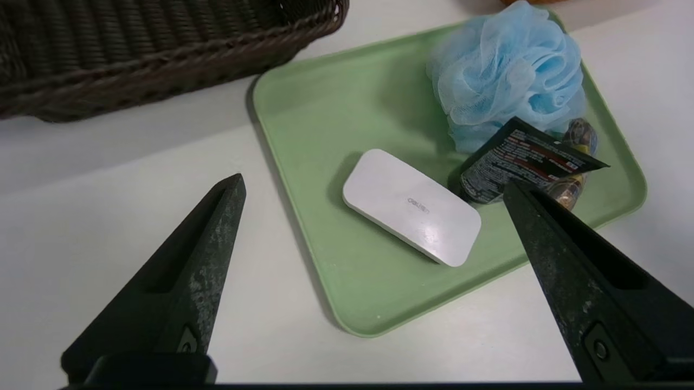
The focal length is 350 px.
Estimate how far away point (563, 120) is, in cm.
30.4
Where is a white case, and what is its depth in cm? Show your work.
Pixel: (412, 205)
Opposite edges: (353, 169), (473, 245)
Apparent size = sqrt((473 - 353)^2 + (245 - 169)^2) = 142 px
Actual size ≈ 12.9 cm
Depth = focal length * actual size / apparent size = 350 * 12.9 / 142 = 31.8 cm
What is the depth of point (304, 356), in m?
0.30
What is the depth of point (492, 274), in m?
0.34
